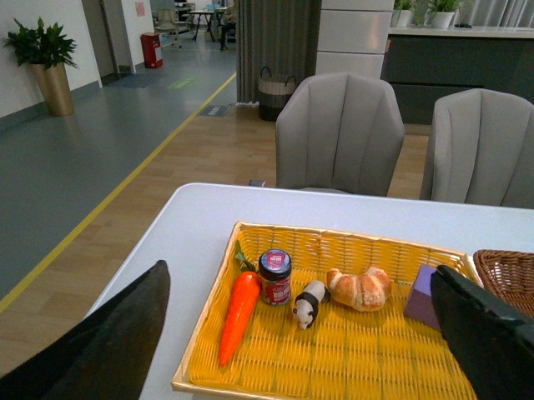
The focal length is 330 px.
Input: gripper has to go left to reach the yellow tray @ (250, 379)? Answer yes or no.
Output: Yes.
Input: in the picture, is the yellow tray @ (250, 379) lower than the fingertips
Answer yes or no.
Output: Yes.
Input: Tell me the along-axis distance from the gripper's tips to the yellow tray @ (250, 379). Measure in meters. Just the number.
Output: 0.167
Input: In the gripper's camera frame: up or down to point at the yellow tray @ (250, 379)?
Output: down
